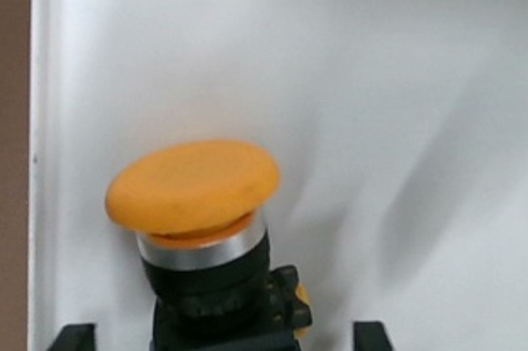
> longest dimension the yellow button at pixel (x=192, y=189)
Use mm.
38 mm.
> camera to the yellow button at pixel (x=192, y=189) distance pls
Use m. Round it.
0.14 m.
